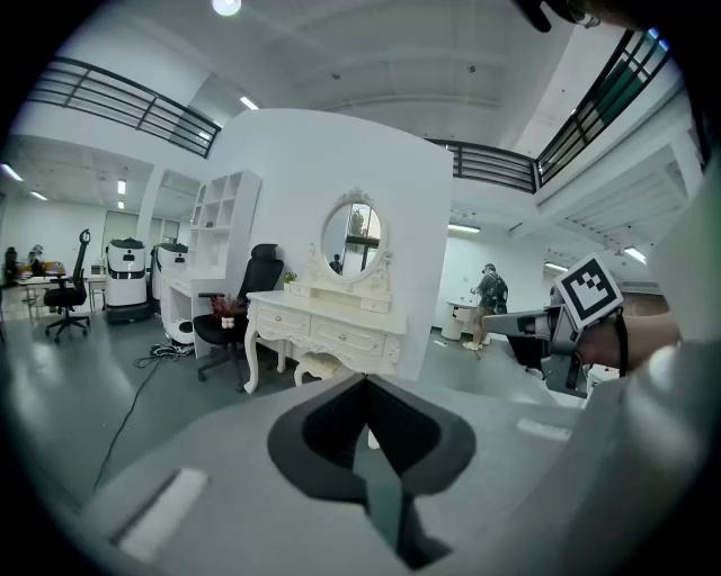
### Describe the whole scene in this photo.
A fisheye view shows a bright indoor space with white walls, a grey-green floor and upper levels with dark railings. An ornate white dressing table stands in the middle, with black office chairs and white machines to the left. A gripper's dark jaws are in the foreground, and a person stands in the background on the right.

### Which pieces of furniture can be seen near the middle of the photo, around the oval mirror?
A dressing table, a stool, an office chair and a shelf unit.

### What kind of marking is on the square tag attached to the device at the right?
It has a black-and-white blocky pattern, like a fiducial marker.

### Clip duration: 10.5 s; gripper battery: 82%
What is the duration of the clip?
10.5 s

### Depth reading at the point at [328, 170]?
~4 ft

